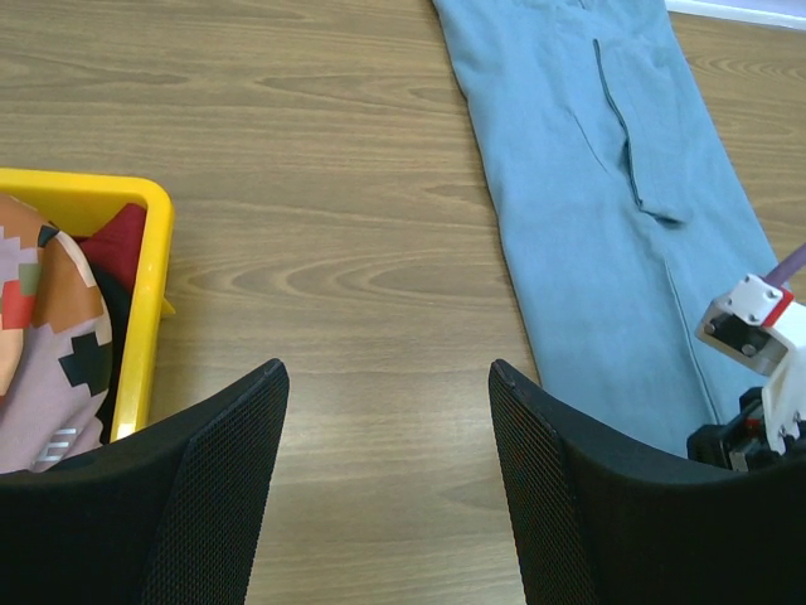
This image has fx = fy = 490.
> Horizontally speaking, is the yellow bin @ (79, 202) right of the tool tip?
No
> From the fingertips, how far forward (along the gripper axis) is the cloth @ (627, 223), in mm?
Approx. 228 mm
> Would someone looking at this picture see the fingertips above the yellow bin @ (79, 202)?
No
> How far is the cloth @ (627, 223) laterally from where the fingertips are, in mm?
Right 187 mm
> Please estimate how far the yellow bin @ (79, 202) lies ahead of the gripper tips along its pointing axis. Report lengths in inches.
Approx. 5.5 in
